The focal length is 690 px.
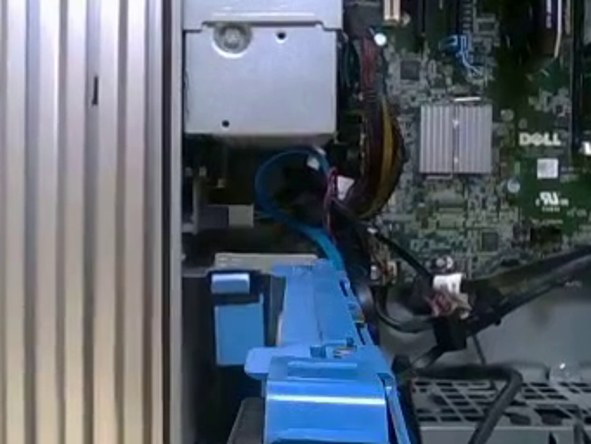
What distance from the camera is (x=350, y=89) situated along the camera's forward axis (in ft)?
1.37

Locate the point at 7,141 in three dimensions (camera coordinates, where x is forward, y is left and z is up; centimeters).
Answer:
(44.1, 19.0, 5.3)

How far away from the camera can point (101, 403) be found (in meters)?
0.45

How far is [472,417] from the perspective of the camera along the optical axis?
0.38 m

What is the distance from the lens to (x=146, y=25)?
1.454ft

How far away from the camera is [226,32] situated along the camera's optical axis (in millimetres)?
280

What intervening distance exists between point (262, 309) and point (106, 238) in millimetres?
189

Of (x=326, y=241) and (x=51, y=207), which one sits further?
(x=51, y=207)

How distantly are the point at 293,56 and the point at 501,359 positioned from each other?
0.877ft

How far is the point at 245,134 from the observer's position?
0.924ft

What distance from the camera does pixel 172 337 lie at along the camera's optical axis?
0.922 feet

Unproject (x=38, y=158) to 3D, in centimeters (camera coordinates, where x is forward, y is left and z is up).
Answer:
(44.3, 17.0, 4.2)

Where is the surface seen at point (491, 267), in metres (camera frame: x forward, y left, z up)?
(0.435, -0.122, -0.029)

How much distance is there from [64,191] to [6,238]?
0.05 metres

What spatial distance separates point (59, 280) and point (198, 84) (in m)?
0.23

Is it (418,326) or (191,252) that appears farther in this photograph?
(418,326)

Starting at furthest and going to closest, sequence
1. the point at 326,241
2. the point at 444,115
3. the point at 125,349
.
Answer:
1. the point at 125,349
2. the point at 444,115
3. the point at 326,241

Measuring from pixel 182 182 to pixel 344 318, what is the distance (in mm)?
150

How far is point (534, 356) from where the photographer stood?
17.80 inches

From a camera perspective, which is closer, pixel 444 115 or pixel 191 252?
pixel 191 252

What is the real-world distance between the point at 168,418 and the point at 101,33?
0.27 metres

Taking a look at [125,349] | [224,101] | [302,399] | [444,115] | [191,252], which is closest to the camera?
[302,399]

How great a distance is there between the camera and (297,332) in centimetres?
16.7
